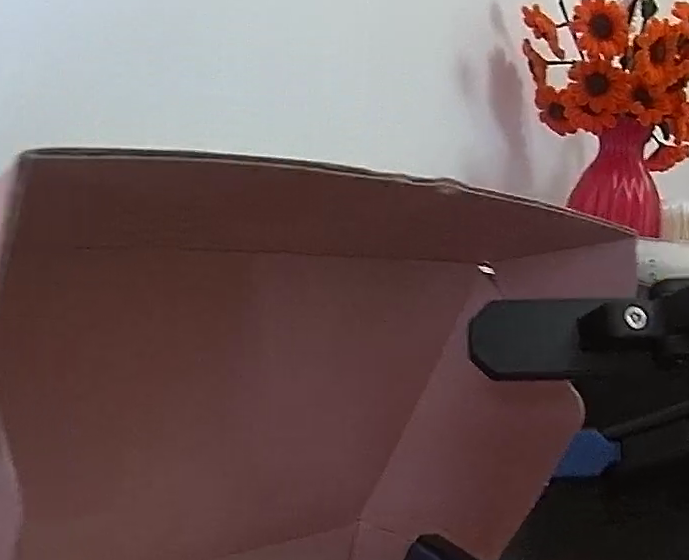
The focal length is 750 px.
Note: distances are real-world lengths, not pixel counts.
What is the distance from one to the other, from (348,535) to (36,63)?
34.3 cm

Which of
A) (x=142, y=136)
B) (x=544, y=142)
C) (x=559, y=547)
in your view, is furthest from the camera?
(x=544, y=142)

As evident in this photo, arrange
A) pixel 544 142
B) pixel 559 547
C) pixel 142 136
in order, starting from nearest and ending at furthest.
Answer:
pixel 559 547, pixel 142 136, pixel 544 142

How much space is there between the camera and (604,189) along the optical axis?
0.744m

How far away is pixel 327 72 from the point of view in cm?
60.7

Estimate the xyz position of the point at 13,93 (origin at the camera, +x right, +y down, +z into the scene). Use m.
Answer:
(-0.198, -0.120, 0.420)

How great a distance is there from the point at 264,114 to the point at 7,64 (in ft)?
0.677

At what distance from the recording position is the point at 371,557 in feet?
0.856

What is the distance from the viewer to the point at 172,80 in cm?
50.3

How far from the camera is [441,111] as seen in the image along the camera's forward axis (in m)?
0.721

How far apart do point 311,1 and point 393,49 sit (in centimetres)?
10.3

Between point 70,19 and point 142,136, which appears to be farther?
point 142,136

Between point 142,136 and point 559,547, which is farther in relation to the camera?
point 142,136

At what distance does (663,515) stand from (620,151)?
1.343 ft

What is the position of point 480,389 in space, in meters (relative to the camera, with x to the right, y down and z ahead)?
(0.045, 0.034, 0.241)

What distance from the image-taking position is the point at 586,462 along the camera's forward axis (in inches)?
10.08

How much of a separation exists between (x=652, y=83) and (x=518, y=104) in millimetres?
182

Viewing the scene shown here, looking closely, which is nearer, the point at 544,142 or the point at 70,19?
the point at 70,19

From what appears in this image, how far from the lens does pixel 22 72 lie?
0.423m

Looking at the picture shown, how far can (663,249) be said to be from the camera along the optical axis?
1.880 ft

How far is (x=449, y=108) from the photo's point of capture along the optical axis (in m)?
0.729

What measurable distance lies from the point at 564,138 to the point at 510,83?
0.451ft

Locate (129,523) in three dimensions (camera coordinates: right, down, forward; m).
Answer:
(-0.058, 0.067, 0.193)
